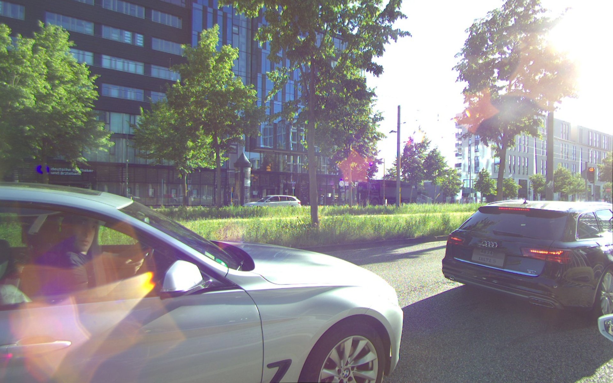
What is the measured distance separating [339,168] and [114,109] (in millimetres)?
27893

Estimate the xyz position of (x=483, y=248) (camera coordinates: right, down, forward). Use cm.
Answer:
(237, 71, 427)

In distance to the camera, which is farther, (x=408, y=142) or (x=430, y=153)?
(x=408, y=142)

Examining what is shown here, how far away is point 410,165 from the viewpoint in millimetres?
41685

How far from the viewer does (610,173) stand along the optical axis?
51.4 meters

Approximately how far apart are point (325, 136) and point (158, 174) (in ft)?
92.0

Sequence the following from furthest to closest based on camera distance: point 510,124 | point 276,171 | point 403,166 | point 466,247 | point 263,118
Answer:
point 276,171, point 403,166, point 510,124, point 263,118, point 466,247

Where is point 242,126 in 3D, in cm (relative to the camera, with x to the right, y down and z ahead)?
(-400, -387, 1890)

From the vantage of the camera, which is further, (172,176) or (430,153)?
(172,176)

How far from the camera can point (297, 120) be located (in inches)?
342

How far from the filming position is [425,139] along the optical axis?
44.2 m

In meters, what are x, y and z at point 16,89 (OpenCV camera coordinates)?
(-12.72, -4.37, 13.69)

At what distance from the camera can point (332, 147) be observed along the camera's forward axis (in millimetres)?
22873

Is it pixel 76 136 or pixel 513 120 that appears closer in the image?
pixel 513 120

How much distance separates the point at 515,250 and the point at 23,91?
20524mm

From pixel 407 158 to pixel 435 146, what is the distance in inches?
673

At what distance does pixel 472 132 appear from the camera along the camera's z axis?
1364 centimetres

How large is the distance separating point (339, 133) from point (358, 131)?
254 centimetres

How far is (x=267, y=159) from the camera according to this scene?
53.4m

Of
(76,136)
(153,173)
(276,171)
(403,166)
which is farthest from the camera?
(276,171)

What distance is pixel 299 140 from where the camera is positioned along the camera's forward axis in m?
9.23

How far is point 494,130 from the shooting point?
1528cm

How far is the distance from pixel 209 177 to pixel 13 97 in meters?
30.3
